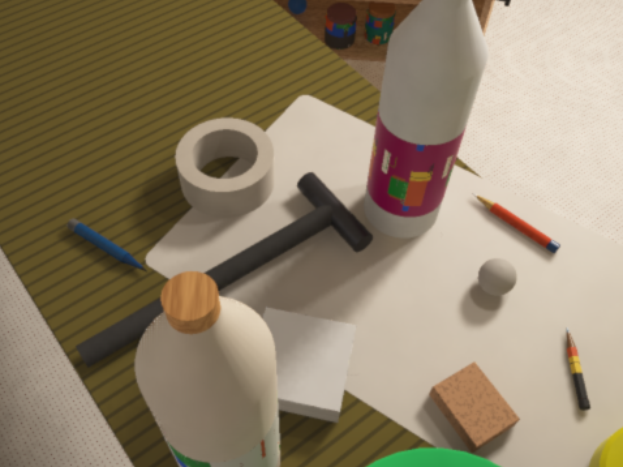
The distance from the camera to the bottle near x=425, y=103 is 57.5 centimeters.
From the viewpoint of this photo, the spot at pixel x=198, y=444 is 40.9 centimeters away.
The depth of the marker near x=520, y=225 is 74.5 centimeters.
Measured from the camera, the spot at pixel x=330, y=149 is 81.9 centimeters away.
Along the camera's viewing axis, the spot at pixel x=306, y=371 is 61.6 centimeters out.
Between the spot at pixel x=30, y=266 and the spot at pixel x=579, y=178, the more distant from the lens is the spot at pixel x=579, y=178.
From where the picture was taken, the spot at pixel x=267, y=115 is about 85.0 centimeters away.
